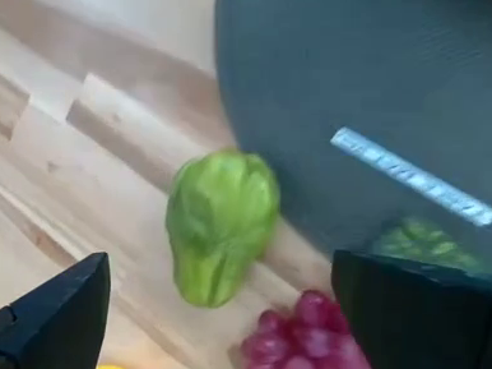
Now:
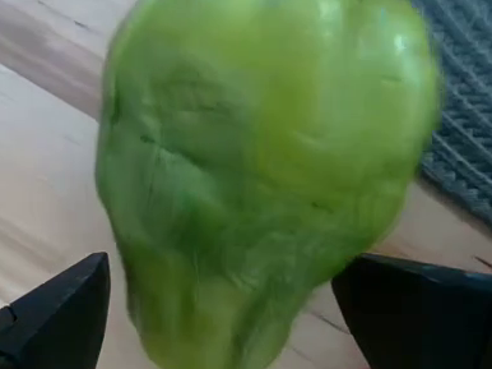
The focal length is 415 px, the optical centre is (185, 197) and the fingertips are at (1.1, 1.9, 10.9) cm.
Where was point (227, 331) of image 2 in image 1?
[209, 280]
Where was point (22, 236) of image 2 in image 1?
[120, 240]
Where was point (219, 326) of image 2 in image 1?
[206, 278]
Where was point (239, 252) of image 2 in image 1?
[212, 249]
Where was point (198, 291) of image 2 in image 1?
[199, 263]
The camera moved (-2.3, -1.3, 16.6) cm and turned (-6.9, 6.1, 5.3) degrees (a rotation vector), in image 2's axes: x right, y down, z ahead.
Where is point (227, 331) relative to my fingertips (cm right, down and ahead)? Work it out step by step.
Same point in image 1: (209, 280)
Lens distortion: small
With the camera's turn undone = (209, 280) rotated by (6.9, -6.1, -5.3) degrees = (170, 228)
Disparity in y = 228 - 331 = -103 px
Pixels from centre = 228 - 197 = 31 px
Depth = (focal length × move down - pixels from centre × move ahead) / disparity = (415 × (-1.3) - 31 × 16.6) / (-103) = (-539.5 - 514.6) / (-103) = -1054.1 / (-103) = 10.2 cm
Right of the camera = (x - centre x) × depth / focal length = (227 - 185) × 10.2 / 415 = 1.0 cm
Down from the camera = (y - centre y) × depth / focal length = (331 - 197) × 10.2 / 415 = 3.3 cm
From the fingertips = (right, down, depth) - fingertips = (1.0, 3.3, 10.2) - (1.1, 1.9, 10.9) = (-0.1, 1.4, -0.7) cm
If I closed now, would that point be between the fingertips? maybe
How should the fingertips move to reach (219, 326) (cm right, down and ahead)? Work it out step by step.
Same point in image 1: (206, 278)
Lens distortion: small
With the camera's turn undone = (206, 278) rotated by (6.9, -6.1, -5.3) degrees = (167, 227)
Disparity in y = 227 - 326 = -99 px
Pixels from centre = 227 - 197 = 30 px
Depth = (focal length × move down - pixels from centre × move ahead) / disparity = (415 × (-1.3) - 30 × 16.6) / (-99) = (-539.5 - 498) / (-99) = -1037.5 / (-99) = 10.5 cm
Right of the camera = (x - centre x) × depth / focal length = (219 - 185) × 10.5 / 415 = 0.9 cm
Down from the camera = (y - centre y) × depth / focal length = (326 - 197) × 10.5 / 415 = 3.3 cm
From the fingertips = (right, down, depth) - fingertips = (0.9, 3.3, 10.5) - (1.1, 1.9, 10.9) = (-0.2, 1.4, -0.4) cm
If I closed now, would that point be between the fingertips? maybe
